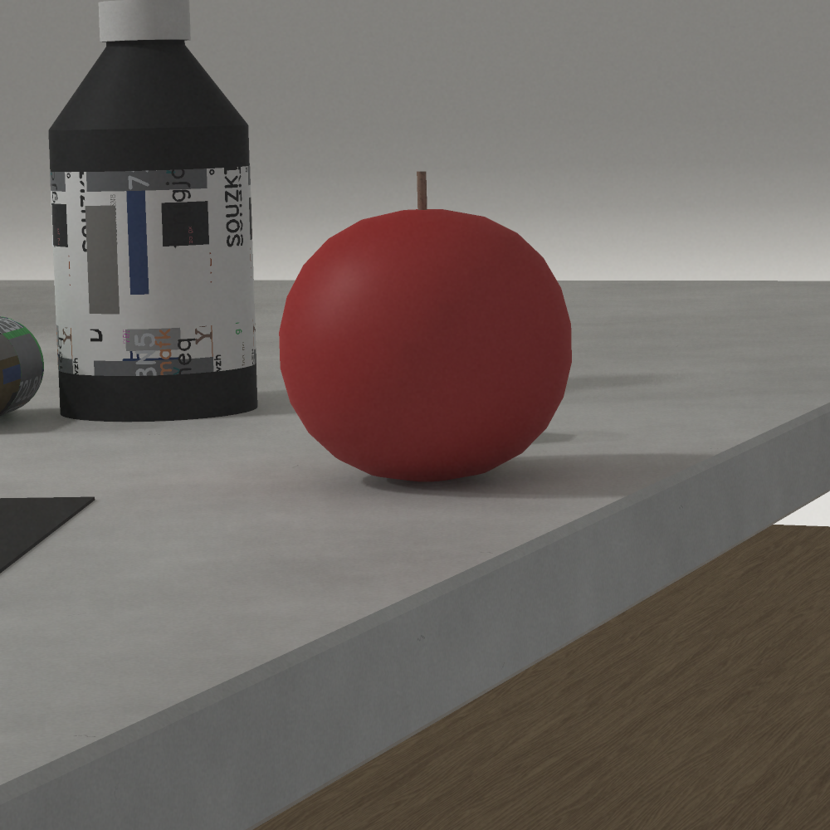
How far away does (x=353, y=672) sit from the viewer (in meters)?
0.518

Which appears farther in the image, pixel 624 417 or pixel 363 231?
pixel 624 417

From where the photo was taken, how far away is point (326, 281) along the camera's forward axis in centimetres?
69.1

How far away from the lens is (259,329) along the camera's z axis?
1.224m

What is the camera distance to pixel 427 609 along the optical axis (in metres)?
0.552

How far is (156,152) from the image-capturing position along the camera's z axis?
86.0cm

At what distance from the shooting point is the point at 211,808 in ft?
1.519

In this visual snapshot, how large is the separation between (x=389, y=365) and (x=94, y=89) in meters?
0.237

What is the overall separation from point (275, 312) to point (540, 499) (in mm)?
655

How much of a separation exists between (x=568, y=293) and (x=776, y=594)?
119.91 inches

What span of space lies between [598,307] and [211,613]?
0.779m

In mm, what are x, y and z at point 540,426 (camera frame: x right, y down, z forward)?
(33, 3, 703)

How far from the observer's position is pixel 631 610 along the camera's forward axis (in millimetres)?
4278

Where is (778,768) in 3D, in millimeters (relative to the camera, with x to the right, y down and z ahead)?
(440, 429, 3247)

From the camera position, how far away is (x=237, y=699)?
0.472m

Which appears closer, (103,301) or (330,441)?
(330,441)

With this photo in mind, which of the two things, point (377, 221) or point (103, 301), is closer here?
point (377, 221)
